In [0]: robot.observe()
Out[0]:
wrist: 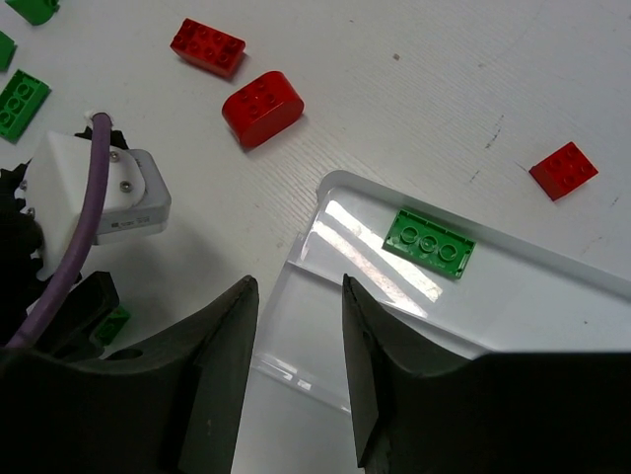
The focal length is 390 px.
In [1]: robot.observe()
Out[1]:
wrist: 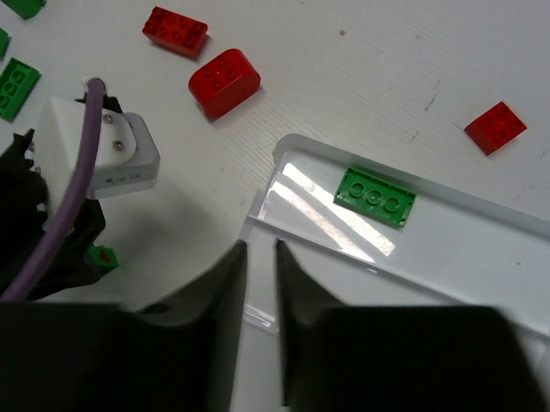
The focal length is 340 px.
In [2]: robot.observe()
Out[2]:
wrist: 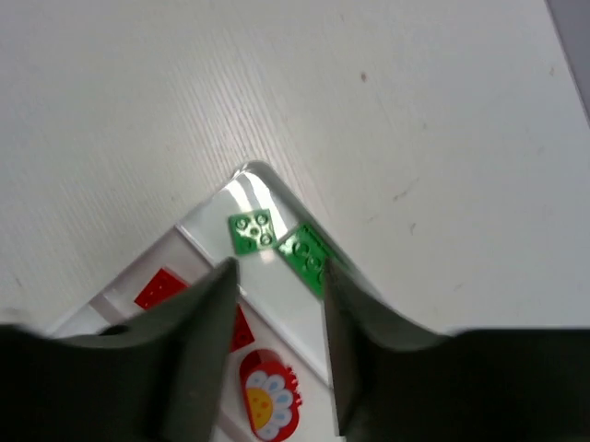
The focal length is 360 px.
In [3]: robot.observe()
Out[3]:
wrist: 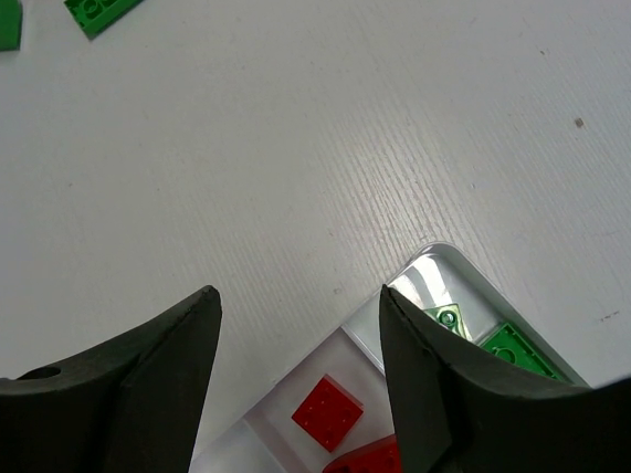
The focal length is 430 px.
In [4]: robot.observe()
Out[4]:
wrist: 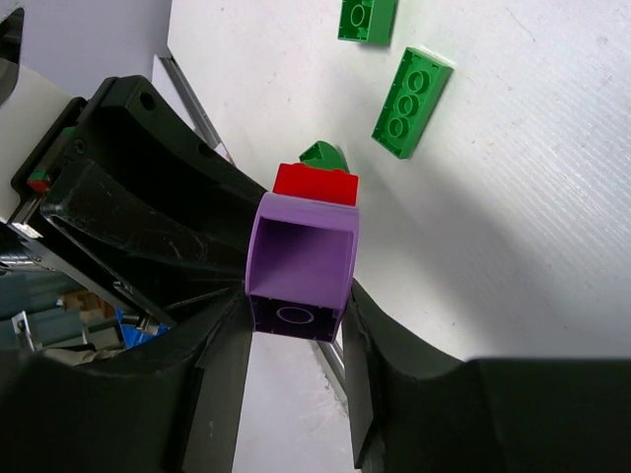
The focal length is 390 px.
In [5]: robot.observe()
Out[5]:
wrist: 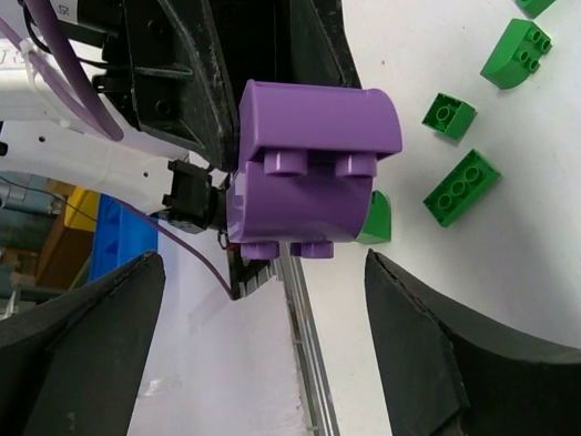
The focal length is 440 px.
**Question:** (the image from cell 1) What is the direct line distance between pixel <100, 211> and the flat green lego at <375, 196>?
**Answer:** 215 mm

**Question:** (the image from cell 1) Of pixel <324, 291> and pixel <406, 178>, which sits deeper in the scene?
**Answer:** pixel <406, 178>

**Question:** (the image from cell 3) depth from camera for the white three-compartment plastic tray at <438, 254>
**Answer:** 282 mm

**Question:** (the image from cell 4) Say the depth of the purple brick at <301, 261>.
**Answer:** 121 mm

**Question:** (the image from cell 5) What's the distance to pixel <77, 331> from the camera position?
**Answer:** 85 mm

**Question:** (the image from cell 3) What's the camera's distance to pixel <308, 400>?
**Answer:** 259 mm

